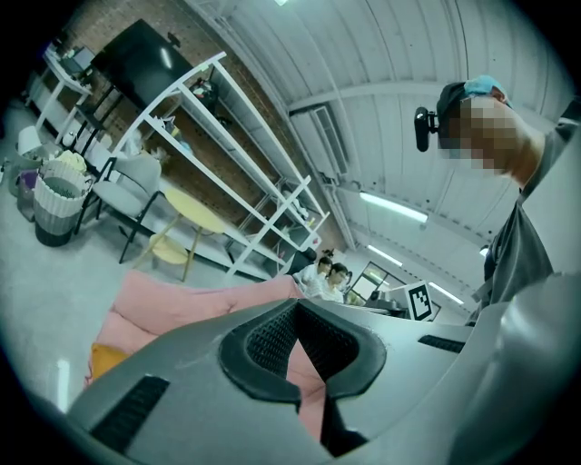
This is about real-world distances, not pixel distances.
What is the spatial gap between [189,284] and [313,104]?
2890 millimetres

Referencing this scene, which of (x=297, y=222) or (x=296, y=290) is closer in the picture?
(x=296, y=290)

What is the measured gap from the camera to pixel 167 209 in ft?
5.017

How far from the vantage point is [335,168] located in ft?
7.986

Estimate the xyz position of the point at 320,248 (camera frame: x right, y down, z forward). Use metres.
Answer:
(0.836, 0.554, 4.528)

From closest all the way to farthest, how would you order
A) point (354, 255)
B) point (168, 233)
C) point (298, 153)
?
point (168, 233) < point (298, 153) < point (354, 255)

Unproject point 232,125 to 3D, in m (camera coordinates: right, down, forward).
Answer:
(-0.906, -1.550, 1.613)

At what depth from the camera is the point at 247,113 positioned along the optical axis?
1305mm

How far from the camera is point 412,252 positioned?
3.158 m

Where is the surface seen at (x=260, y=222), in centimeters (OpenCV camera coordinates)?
(-65.3, -17.1, 259.5)

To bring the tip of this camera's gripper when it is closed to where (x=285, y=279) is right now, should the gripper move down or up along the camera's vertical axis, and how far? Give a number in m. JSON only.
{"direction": "down", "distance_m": 0.191}

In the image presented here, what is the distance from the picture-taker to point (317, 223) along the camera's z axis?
9.362 ft

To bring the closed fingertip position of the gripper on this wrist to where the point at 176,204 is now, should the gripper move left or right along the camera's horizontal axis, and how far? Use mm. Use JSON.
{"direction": "left", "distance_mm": 811}

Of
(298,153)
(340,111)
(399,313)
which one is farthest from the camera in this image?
(298,153)

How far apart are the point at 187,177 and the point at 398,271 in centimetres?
693.2

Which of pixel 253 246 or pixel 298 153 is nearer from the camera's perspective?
pixel 253 246

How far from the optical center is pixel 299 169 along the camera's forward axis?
2.690m

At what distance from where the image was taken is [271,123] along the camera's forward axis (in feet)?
6.354

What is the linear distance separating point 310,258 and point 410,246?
9.417 feet

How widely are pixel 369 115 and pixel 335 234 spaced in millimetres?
3831

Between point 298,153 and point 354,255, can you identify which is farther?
point 354,255

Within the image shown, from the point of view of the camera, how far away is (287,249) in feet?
9.243

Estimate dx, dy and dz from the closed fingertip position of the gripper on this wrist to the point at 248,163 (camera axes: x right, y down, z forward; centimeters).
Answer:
(-55.5, -86.1, 135.8)

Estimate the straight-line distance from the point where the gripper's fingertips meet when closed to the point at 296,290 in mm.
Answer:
596

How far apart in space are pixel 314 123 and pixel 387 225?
296.7cm

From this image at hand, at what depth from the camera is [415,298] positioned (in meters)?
0.155

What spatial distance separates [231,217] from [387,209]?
125.87 inches
